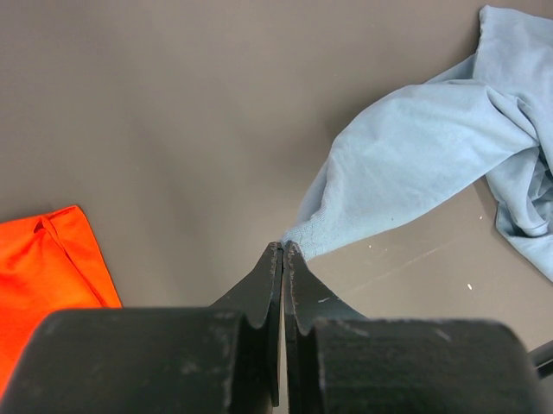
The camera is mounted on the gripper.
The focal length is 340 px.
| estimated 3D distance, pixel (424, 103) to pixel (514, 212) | 0.186 m |
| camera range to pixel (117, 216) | 0.396 m |
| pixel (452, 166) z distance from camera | 0.342 m |
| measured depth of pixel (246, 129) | 0.400 m |
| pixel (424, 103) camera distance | 0.333 m |
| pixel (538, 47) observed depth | 0.380 m |
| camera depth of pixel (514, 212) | 0.398 m |
